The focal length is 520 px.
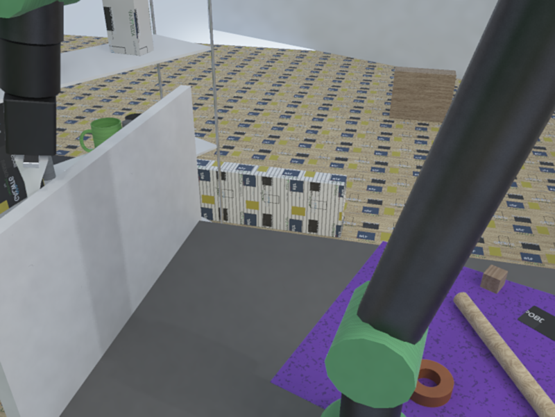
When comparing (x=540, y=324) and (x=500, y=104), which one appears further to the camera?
(x=540, y=324)

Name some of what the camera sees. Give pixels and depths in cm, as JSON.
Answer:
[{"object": "block", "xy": [493, 279], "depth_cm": 87.6}]

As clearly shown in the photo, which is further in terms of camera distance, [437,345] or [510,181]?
[437,345]

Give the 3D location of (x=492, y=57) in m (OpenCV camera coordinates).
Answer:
(0.144, -0.101, 0.350)

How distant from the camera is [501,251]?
2151mm

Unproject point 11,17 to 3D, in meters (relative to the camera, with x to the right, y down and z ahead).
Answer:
(-0.259, -0.185, 0.509)

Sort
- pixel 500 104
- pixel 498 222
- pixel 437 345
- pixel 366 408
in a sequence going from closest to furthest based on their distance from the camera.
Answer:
1. pixel 500 104
2. pixel 366 408
3. pixel 437 345
4. pixel 498 222

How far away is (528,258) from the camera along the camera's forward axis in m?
2.110

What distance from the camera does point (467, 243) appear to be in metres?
0.423

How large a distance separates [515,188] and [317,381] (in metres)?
2.248

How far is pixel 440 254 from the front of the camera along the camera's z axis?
0.427 metres

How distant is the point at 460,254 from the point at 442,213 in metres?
0.045

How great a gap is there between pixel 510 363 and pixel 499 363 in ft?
0.068

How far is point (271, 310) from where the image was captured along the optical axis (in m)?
0.846

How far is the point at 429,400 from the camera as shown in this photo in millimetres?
677

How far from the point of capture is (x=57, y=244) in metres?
0.622

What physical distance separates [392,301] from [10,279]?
392 mm

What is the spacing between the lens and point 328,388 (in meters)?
0.710
